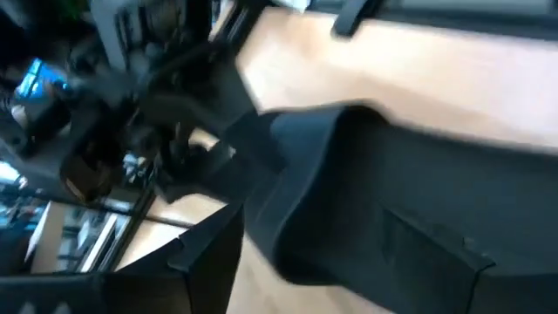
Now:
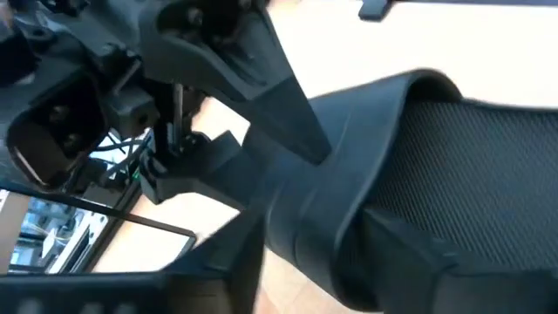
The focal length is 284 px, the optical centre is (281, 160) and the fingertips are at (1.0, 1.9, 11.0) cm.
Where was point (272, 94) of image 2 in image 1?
[236, 127]
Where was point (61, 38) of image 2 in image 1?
[85, 95]
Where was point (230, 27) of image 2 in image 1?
[206, 75]
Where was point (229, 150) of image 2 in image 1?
[221, 158]
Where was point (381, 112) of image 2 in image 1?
[316, 137]
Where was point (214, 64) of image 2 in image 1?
[194, 108]
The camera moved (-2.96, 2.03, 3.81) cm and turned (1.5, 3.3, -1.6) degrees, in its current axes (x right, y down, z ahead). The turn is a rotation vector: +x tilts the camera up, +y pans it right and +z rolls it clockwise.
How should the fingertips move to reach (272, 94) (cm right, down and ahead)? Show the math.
Match in image 1: (236, 127)
Lens distortion: small
Without the rotation = (236, 127) rotated by (-1.5, -3.3, 1.6) degrees = (220, 133)
Parallax in x = 220 - 272 = -52 px
Pixels from centre = 220 - 281 = -61 px
Depth = (focal length * move right - pixels from centre * move ahead) / parallax = (284 * (-2.96) - (-61) * 3.81) / (-52) = (-840.64 - (-232.41)) / (-52) = -608.23 / (-52) = 11.7 cm
Right of the camera = (x - centre x) * depth / focal length = (272 - 281) * 11.7 / 284 = -0.4 cm
Down from the camera = (y - centre y) * depth / focal length = (94 - 160) * 11.7 / 284 = -2.7 cm
From the fingertips = (right, down, depth) - fingertips = (-0.4, -2.7, 11.7) - (1.0, 1.9, 11.0) = (-1.4, -4.6, 0.7) cm
Would the fingertips close on that exact spot? no
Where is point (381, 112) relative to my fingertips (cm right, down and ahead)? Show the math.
Match in image 1: (316, 137)
Lens distortion: small
Without the rotation = (316, 137) rotated by (-1.5, -3.3, 1.6) degrees = (300, 145)
Parallax in x = 300 - 381 = -81 px
Pixels from centre = 300 - 281 = 19 px
Depth = (focal length * move right - pixels from centre * move ahead) / parallax = (284 * (-2.96) - 19 * 3.81) / (-81) = (-840.64 - 72.39) / (-81) = -913.03 / (-81) = 11.3 cm
Right of the camera = (x - centre x) * depth / focal length = (381 - 281) * 11.3 / 284 = 4.0 cm
Down from the camera = (y - centre y) * depth / focal length = (112 - 160) * 11.3 / 284 = -1.9 cm
From the fingertips = (right, down, depth) - fingertips = (4.0, -1.9, 11.3) - (1.0, 1.9, 11.0) = (3.0, -3.8, 0.3) cm
Would the fingertips close on that exact spot? no
